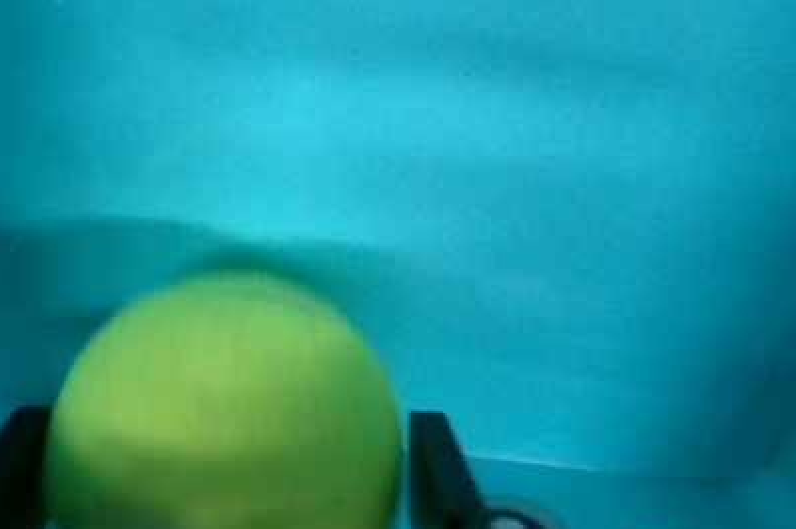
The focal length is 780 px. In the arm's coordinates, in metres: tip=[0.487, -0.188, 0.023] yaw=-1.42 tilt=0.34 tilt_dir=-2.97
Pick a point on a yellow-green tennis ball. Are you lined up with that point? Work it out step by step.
Yellow-green tennis ball: at (223, 465)
Where the gripper would land: (240, 356)
Offset right in the image: about 0.000 m
Offset up in the image: about 0.023 m (measured in the arm's xy plane; from this camera angle, the point appears below the landing spot)
Image right, in the arm's axes = (cos(yaw), sin(yaw)) = (cos(-1.42), sin(-1.42)) = (0.150, -0.989)
Image up, in the arm's axes = (-sin(yaw), cos(yaw)) = (0.989, 0.150)
Move = offset right * image right + offset up * image up = 0.000 * (0.150, -0.989) + 0.023 * (0.989, 0.150) = (0.023, 0.003) m
Goal = tip + move = (0.487, -0.188) + (0.023, 0.003) = (0.510, -0.185) m
Distance to move = sqrt(0.023^2 + 0.003^2) = 0.023 m
Lined up (within 0.02 m)? 0.023 >= 0.02, so no
